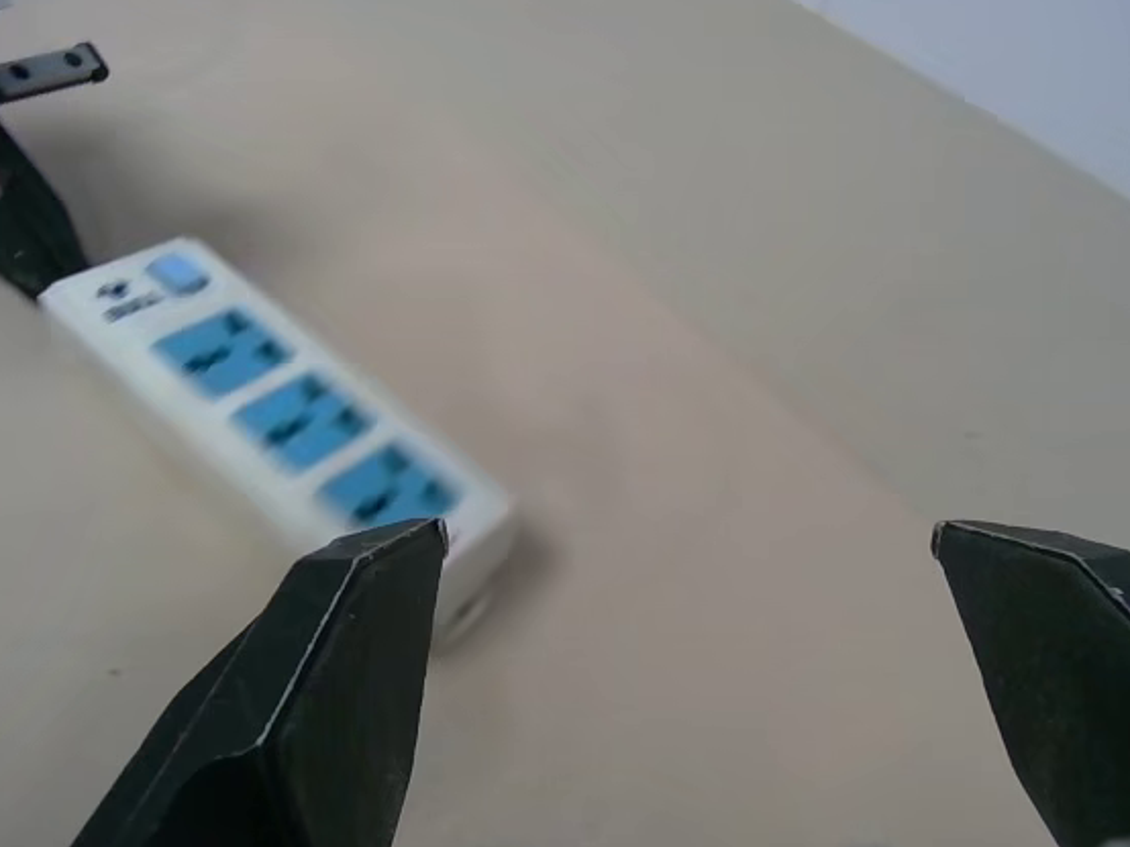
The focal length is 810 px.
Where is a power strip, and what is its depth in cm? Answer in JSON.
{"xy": [264, 405], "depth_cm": 26.6}
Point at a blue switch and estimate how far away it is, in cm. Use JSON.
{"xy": [174, 272], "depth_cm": 29.6}
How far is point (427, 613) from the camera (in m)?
0.099
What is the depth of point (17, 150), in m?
0.304
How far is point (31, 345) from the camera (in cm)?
30.9
